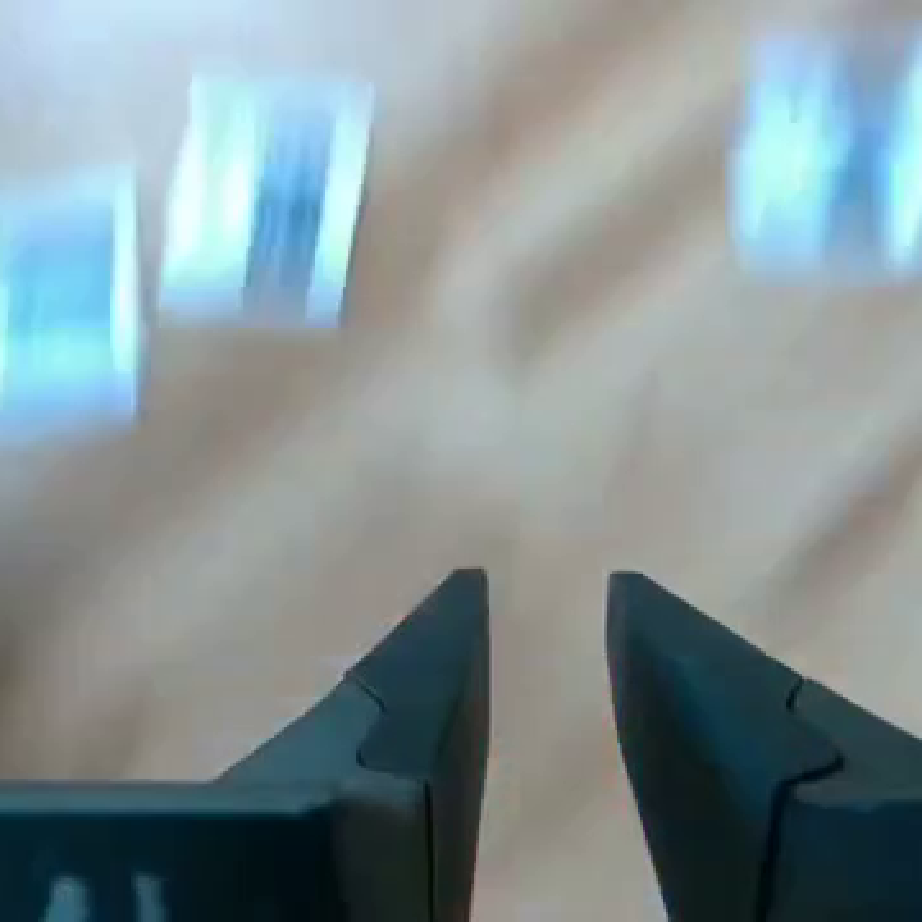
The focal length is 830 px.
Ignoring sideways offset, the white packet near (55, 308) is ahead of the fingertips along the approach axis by 15.5 cm.
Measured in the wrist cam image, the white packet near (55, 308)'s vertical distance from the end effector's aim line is 1.5 cm up.
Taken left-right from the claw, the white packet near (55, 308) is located 14.1 cm left.
